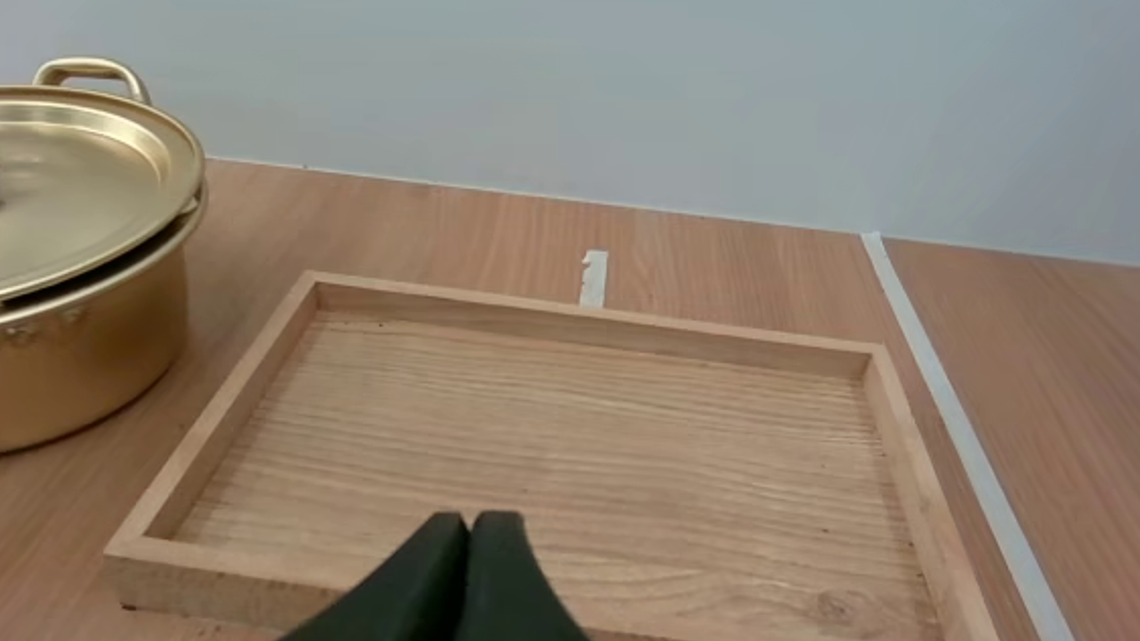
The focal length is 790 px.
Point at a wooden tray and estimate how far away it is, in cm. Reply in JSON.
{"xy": [581, 429], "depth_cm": 30.7}
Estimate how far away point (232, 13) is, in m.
0.438
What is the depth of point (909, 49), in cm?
41.4
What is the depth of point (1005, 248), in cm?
47.6
